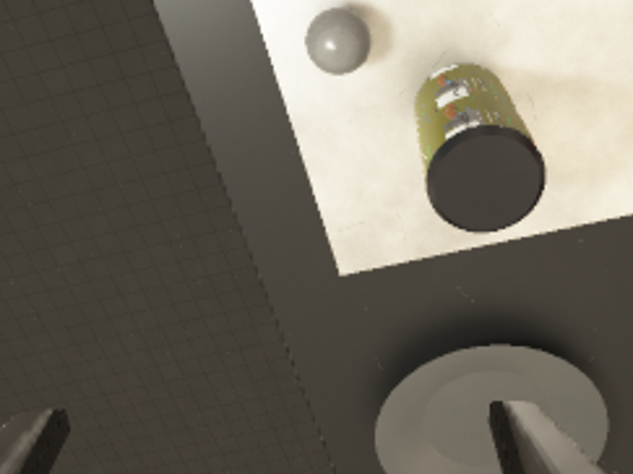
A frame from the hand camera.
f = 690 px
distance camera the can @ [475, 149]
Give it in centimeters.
Approx. 35.7 centimetres

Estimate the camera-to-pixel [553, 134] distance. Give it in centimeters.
Approx. 47.6 centimetres

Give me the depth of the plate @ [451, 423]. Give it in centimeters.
Approx. 61.8 centimetres

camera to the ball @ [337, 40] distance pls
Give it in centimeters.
Approx. 41.2 centimetres

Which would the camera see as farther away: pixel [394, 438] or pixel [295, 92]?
Pixel [394, 438]

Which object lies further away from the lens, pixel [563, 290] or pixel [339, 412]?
Pixel [339, 412]

